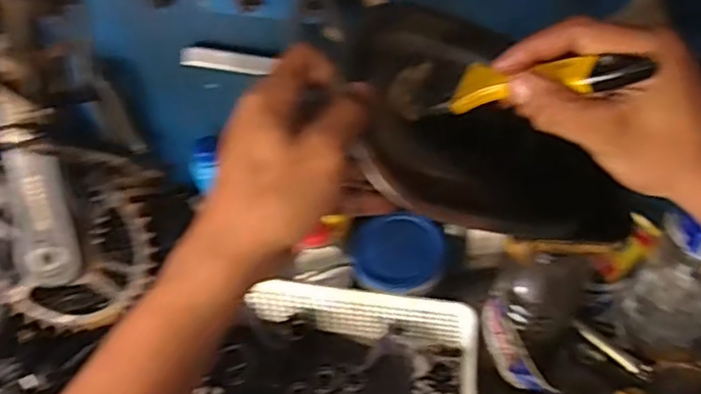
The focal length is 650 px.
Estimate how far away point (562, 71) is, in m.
0.36
